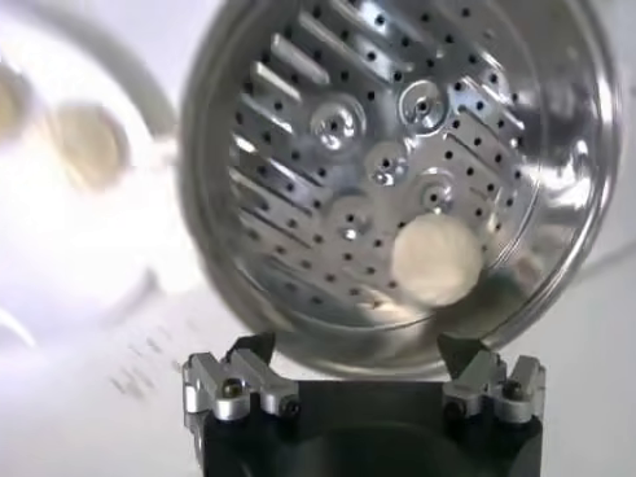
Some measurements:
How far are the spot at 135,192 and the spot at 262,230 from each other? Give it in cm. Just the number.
17.7
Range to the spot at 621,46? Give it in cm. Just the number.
50.3
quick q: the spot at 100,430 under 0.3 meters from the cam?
No
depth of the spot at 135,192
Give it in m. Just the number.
0.436
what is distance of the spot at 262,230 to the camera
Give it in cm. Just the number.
33.6
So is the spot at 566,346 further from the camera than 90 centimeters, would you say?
No
